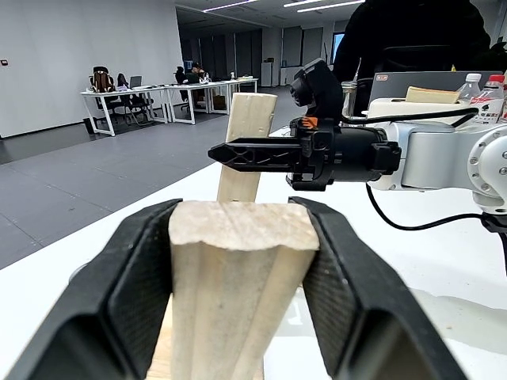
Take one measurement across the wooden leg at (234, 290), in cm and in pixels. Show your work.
Physical span ≈ 3.8 cm
Edges: (173, 290), (295, 290)
Span in the image = 295 - 173 = 122 px
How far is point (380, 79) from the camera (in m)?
0.878
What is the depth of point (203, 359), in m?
0.091
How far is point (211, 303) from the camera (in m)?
0.076
